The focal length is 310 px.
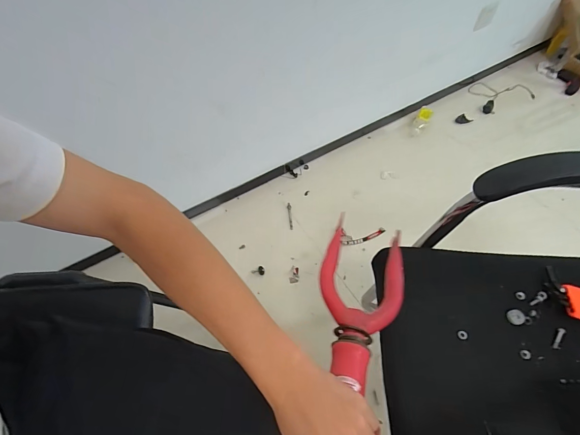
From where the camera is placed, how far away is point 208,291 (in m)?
0.30

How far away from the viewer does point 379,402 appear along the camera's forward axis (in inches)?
32.19

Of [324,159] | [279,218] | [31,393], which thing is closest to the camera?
[31,393]

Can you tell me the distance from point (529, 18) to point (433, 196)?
0.99m

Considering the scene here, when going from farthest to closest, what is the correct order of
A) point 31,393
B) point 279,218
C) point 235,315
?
1. point 279,218
2. point 31,393
3. point 235,315

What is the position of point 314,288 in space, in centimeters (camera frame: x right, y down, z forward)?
(7.8, 22.3, 98.7)

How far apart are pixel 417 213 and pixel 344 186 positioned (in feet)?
0.93

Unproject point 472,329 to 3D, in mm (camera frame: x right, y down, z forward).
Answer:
(282, 172, 483)

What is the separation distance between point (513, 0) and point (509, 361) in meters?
1.46

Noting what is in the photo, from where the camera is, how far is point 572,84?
1.46m

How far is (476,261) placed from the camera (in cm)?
53.8

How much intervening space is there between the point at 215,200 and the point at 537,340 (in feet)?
3.22

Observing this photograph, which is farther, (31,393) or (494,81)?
(494,81)

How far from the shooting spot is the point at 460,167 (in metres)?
1.24

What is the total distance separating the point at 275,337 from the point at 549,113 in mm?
1955

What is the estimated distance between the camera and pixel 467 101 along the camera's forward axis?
1.47m

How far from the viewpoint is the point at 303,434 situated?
28.4cm

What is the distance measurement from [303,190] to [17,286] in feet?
2.89

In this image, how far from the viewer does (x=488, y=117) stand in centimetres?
141.8

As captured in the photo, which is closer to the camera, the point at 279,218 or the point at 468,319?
the point at 468,319

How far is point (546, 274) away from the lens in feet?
1.67

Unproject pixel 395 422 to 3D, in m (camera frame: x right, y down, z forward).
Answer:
(0.144, 0.280, 0.430)

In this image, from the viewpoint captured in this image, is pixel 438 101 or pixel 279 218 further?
pixel 438 101
